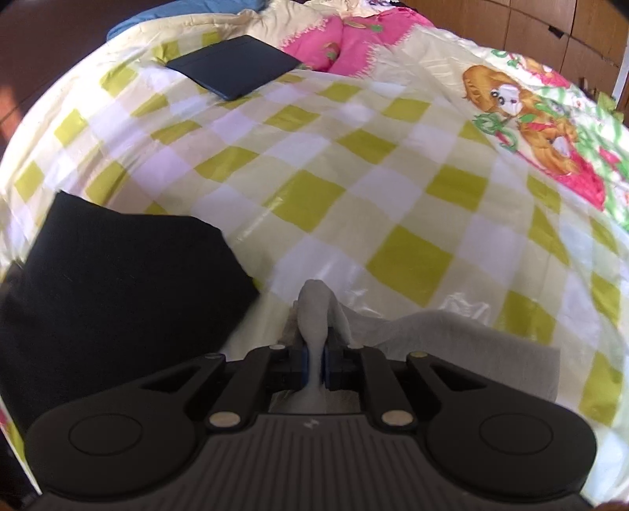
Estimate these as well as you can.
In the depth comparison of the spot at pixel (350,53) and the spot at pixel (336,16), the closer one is the spot at pixel (350,53).
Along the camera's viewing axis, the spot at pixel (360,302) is 20.2 cm out.
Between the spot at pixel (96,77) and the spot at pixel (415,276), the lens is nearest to the spot at pixel (415,276).
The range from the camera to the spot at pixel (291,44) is 51.5 cm.
